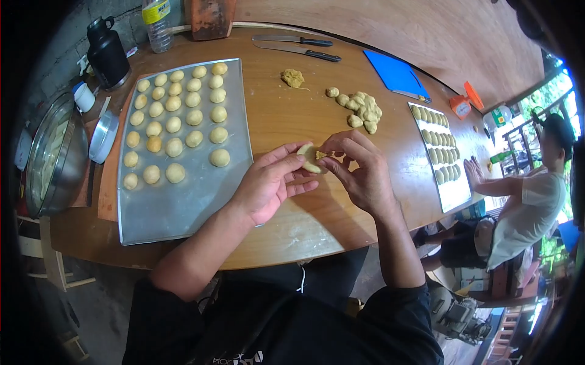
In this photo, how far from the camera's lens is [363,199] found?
0.849 feet

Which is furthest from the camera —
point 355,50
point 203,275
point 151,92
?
point 355,50

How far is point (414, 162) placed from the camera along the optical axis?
1.806ft

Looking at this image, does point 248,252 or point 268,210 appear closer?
point 268,210

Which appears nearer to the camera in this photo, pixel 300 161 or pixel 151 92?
pixel 300 161

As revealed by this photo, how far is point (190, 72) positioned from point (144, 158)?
25.7cm

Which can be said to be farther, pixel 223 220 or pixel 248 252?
pixel 248 252

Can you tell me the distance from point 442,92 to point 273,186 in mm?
1277

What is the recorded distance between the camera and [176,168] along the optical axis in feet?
0.962

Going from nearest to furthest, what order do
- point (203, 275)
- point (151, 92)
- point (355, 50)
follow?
point (203, 275) < point (151, 92) < point (355, 50)

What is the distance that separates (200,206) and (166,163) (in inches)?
4.95

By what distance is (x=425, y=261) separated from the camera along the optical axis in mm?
1709

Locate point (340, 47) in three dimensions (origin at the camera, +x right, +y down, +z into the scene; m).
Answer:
(0.160, -0.555, 0.604)

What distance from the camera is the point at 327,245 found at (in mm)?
390

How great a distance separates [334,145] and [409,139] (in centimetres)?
47.4

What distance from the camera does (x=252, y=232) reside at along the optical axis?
35.5cm

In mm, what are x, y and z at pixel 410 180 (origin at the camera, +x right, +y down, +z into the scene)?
(346, -8, 523)

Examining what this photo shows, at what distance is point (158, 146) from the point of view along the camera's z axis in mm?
302

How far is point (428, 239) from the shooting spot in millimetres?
1210

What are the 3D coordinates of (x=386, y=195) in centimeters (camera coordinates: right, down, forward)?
(12.5, 1.8, 25.5)

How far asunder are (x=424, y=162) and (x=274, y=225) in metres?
0.554

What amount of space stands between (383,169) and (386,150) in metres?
0.328

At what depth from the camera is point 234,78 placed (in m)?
0.408
